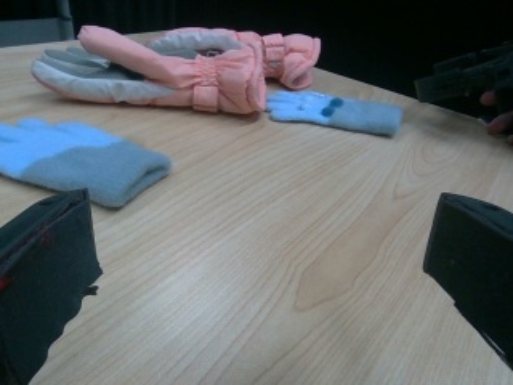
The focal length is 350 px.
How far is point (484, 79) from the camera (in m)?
0.32
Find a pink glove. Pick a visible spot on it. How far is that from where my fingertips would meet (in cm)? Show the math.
Where the fingertips would meet: at (257, 215), depth ~ 11.4 cm
Pink glove: at (212, 84), depth ~ 30.2 cm
Forward = object depth - fingertip depth = 30.2 - 11.4 = 18.8 cm
Right of the fingertips ~ -2.3 cm
Down from the fingertips ~ -10.2 cm
Straight-line distance = sqrt(forward**2 + right**2 + down**2) = sqrt(18.8**2 + (-2.3)**2 + (-10.2)**2) = 21.5 cm
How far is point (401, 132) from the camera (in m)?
0.34
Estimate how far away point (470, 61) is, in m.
0.34
